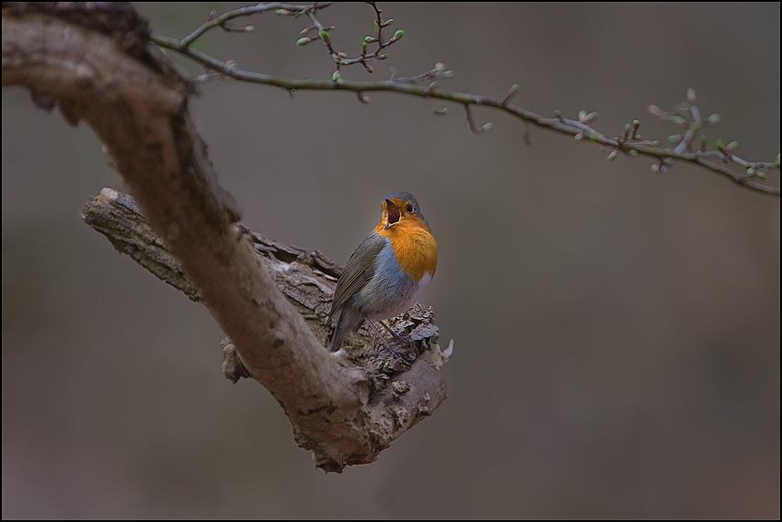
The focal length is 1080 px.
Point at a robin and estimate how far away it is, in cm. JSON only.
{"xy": [385, 271], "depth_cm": 84.4}
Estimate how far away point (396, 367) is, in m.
0.802
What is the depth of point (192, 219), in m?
0.544
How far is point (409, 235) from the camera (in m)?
0.868
